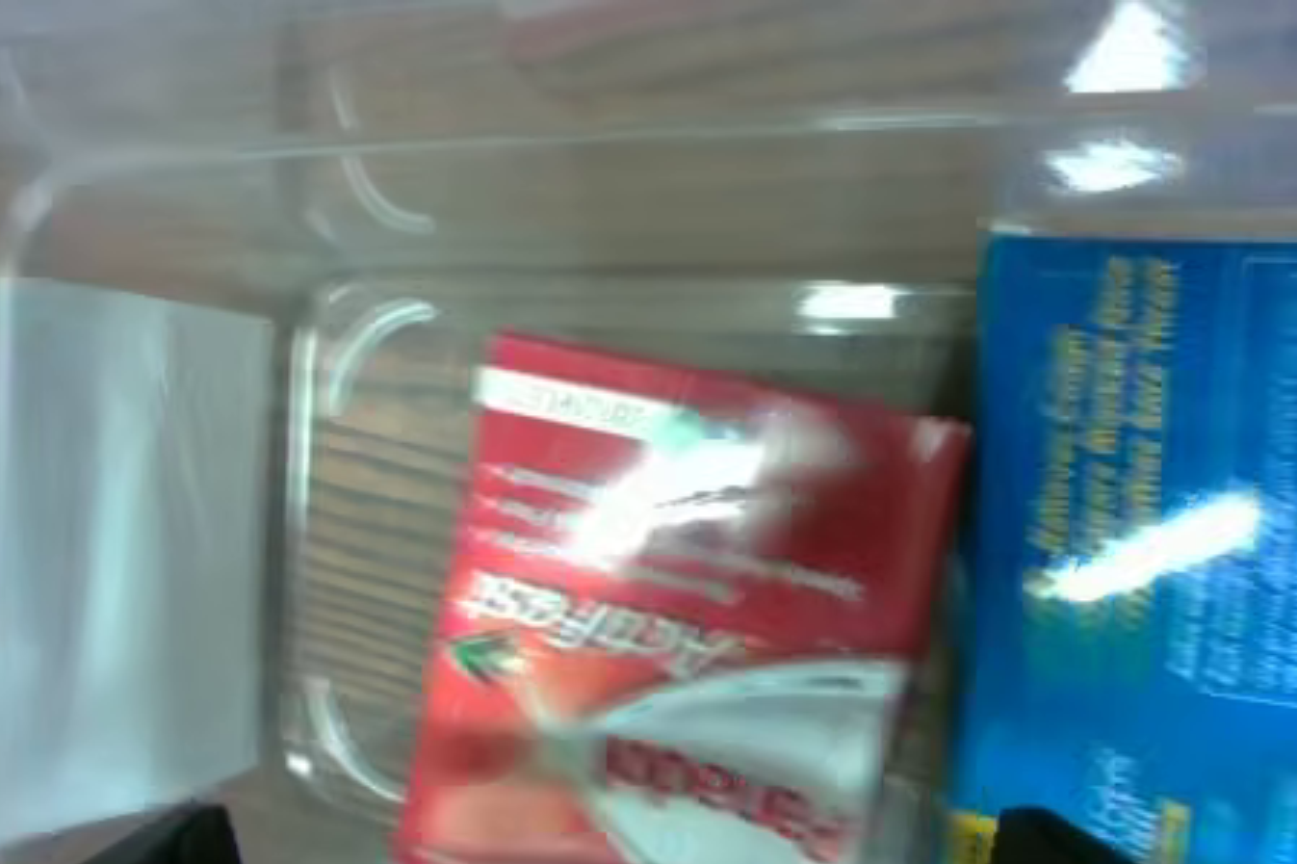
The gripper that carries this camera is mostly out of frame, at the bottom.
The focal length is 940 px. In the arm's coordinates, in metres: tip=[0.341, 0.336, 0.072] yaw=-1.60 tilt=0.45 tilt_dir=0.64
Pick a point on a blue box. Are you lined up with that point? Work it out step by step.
Blue box: at (1243, 579)
Spot straight below the gripper: (687, 730)
Error right in the picture ≈ 0.069 m
Error up in the picture ≈ 0.027 m
Picture right, in the arm's axes = (cos(yaw), sin(yaw)) = (cos(-1.60), sin(-1.60)) = (-0.029, -1.000)
Picture up, in the arm's axes = (-sin(yaw), cos(yaw)) = (1.000, -0.029)
Move = error right * picture right + error up * picture up = 0.069 * (-0.029, -1.000) + 0.027 * (1.000, -0.029) = (0.025, -0.070) m
Goal = tip + move = (0.341, 0.336) + (0.025, -0.070) = (0.366, 0.266) m
Distance to move = sqrt(0.025^2 + (-0.070)^2) = 0.074 m
Lined up (within 0.02 m)? 0.074 >= 0.02, so no
